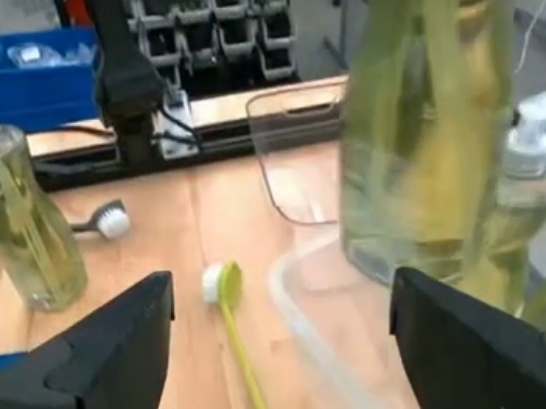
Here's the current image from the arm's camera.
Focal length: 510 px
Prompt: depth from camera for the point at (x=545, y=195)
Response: About 32.9 cm from the camera.

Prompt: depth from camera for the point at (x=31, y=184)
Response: About 44.9 cm from the camera.

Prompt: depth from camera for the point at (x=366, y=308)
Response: About 50.8 cm from the camera.

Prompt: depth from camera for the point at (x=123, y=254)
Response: About 57.8 cm from the camera.

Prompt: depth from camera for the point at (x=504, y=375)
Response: About 7.1 cm from the camera.

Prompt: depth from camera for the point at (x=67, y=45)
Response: About 231.1 cm from the camera.

